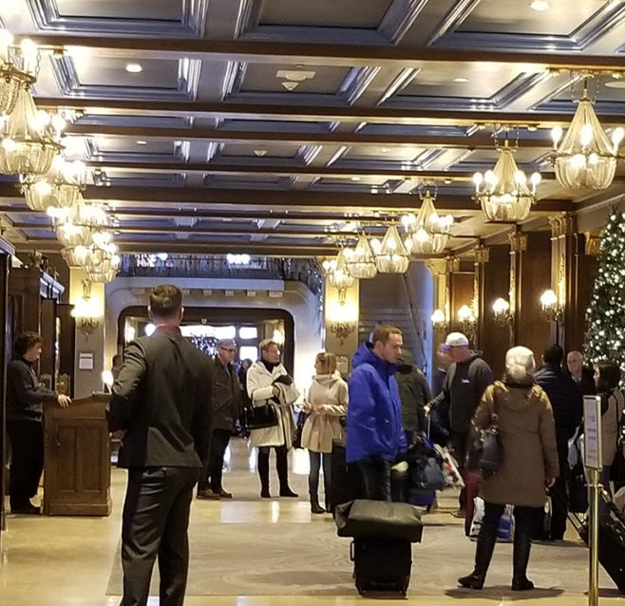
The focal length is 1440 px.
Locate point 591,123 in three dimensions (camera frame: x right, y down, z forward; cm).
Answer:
(193, -124, 996)

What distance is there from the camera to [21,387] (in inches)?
478

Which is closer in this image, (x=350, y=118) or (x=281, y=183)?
(x=350, y=118)

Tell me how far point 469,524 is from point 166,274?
23817 millimetres

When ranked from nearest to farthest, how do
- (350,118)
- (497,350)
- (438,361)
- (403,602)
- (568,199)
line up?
(403,602) < (350,118) < (568,199) < (497,350) < (438,361)

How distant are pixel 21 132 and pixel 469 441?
3.59 m

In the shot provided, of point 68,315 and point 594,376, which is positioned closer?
point 594,376

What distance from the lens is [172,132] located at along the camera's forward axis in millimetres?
14978

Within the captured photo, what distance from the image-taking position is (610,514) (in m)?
8.57

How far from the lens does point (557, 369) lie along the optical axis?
11099 mm

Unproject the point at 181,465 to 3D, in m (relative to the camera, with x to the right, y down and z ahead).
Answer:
(-0.59, 0.74, 6.49)

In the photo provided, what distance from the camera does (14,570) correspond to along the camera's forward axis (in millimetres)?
9131

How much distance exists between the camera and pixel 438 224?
15345mm

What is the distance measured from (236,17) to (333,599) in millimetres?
4207

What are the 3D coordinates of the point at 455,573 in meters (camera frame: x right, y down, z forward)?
(0.92, 1.74, 9.21)

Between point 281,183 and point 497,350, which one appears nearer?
point 281,183

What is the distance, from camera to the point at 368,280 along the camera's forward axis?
33.3 m

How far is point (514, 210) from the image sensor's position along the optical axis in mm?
12014

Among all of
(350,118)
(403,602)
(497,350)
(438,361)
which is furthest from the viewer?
(438,361)

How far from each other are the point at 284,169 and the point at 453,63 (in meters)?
6.40

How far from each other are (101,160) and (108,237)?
4459 mm

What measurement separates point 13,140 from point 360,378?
9.11 ft

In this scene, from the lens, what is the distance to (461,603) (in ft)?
26.3
